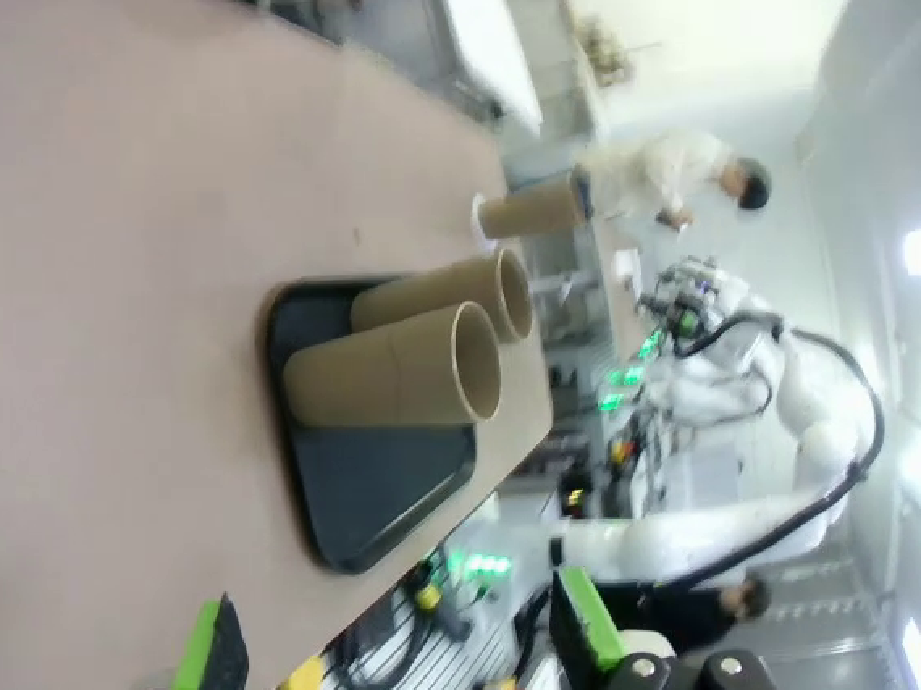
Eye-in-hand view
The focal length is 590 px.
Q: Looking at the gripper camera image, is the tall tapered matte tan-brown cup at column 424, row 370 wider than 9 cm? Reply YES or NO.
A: NO
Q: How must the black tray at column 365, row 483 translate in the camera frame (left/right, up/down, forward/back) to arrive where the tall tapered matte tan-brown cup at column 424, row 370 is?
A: 4.9 cm to the right, 10.4 cm up and 15.8 cm back
